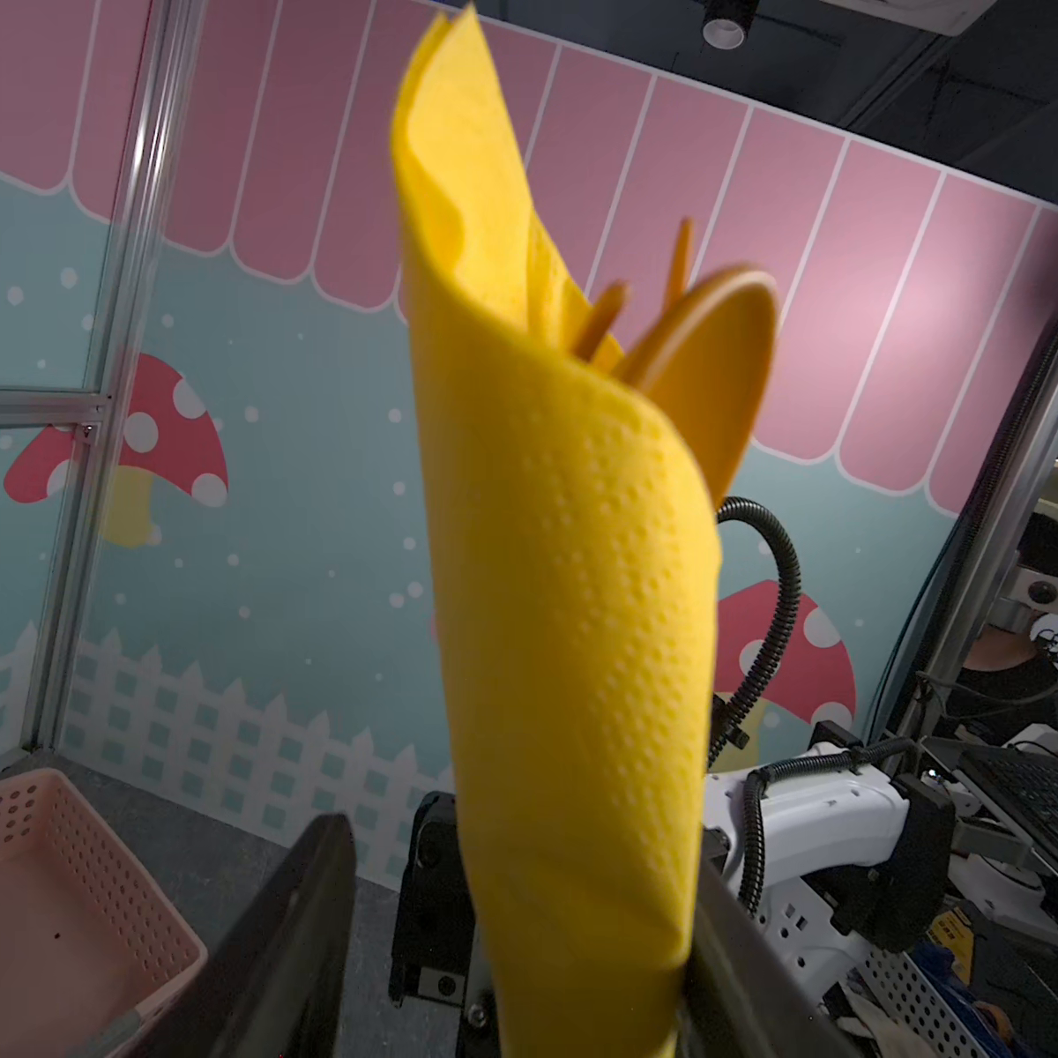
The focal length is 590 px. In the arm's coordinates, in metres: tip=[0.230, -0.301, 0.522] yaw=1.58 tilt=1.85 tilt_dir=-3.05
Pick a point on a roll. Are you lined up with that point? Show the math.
Roll: at (570, 597)
Going straight down, the gripper lands at: (486, 852)
Error right in the picture: about -0.005 m, ignoring height (the point only appears right of the landing spot because of the viewpoint)
Error up in the picture: about -0.026 m, ignoring height (the point only appears above the landing spot because of the viewpoint)
Picture right, in the arm's axes = (cos(yaw), sin(yaw)) = (cos(1.58), sin(1.58)) = (-0.009, 1.000)
Picture up, in the arm's axes = (-sin(yaw), cos(yaw)) = (-1.000, -0.009)
Move = error right * picture right + error up * picture up = -0.005 * (-0.009, 1.000) + (-0.026) * (-1.000, -0.009) = (0.026, -0.005) m
Target = tip + move = (0.230, -0.301) + (0.026, -0.005) = (0.256, -0.306) m
Distance to move = sqrt(0.026^2 + (-0.005)^2) = 0.026 m
Lined up (within 0.02 m)? 0.026 >= 0.02, so no
